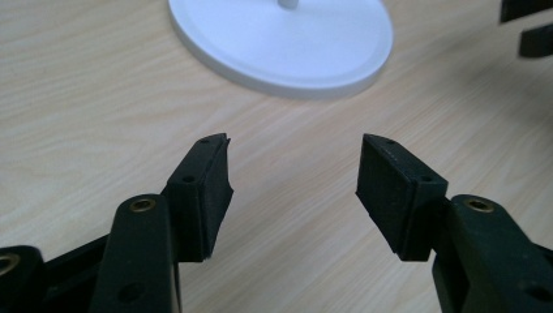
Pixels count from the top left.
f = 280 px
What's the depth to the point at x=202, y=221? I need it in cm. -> Approximately 7.7 cm.
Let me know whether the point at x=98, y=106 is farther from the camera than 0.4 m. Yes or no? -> No.
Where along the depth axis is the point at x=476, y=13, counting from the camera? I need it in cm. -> Estimated at 34.8 cm.
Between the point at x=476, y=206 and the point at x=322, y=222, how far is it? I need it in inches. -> Best guess: 4.4 in.
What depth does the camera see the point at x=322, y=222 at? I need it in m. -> Depth: 0.177 m.
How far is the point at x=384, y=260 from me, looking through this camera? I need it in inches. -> The point at x=384, y=260 sits about 6.8 in away.
